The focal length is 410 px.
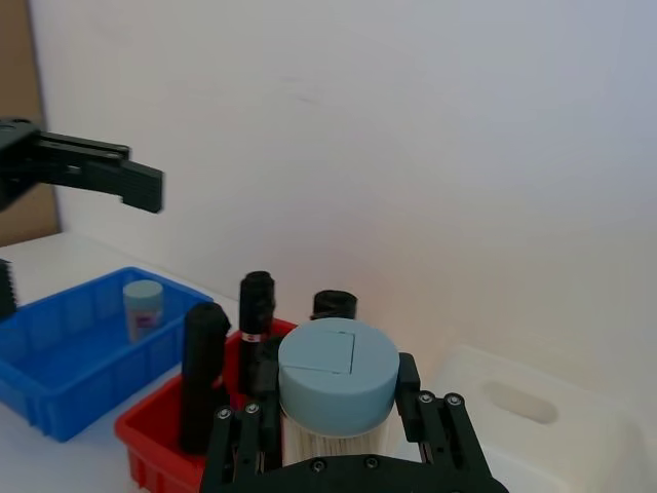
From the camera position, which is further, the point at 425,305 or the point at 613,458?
the point at 425,305

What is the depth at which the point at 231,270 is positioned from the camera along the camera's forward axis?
695 mm

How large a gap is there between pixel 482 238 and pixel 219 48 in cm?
44.6

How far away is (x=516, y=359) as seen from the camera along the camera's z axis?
1.643 ft

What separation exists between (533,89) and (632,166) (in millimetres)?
121

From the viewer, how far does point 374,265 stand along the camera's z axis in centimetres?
55.9

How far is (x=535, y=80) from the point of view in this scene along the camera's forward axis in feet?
1.334

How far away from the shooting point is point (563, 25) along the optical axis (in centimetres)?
38.4

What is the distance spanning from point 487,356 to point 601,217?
18.8 centimetres

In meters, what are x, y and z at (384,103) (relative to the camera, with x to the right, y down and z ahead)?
(0.069, -0.173, 0.487)

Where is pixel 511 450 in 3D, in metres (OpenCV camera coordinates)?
(0.205, 0.227, 0.446)

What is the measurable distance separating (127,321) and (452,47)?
1.746 feet

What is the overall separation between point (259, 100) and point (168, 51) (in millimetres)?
180

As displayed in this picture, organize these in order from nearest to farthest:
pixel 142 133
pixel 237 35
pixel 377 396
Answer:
pixel 377 396 < pixel 237 35 < pixel 142 133

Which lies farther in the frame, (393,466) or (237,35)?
(237,35)

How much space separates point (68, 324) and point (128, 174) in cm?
47.7

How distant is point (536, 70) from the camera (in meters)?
0.404

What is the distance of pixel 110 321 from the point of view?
23.60 inches

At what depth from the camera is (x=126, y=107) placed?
693mm

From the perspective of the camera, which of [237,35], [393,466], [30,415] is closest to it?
[393,466]

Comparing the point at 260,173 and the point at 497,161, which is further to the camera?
the point at 260,173

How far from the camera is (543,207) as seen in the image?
1.432ft

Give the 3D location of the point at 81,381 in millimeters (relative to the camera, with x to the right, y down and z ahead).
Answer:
(-246, 135, 401)
